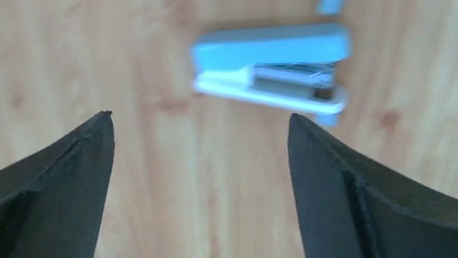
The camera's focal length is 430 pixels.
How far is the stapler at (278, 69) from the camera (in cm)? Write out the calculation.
Real size ≈ 9.3 cm
Opposite edges: (193, 63), (334, 74)
Size in the image = √((334 - 193)² + (74 - 63)²) = 141 px
Distance from the camera = focal length · real size / size in the image = 430 · 9.3 / 141 = 28.4 cm
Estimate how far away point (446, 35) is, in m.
0.253
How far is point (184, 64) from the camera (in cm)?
33.5
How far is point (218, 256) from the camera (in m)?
0.427
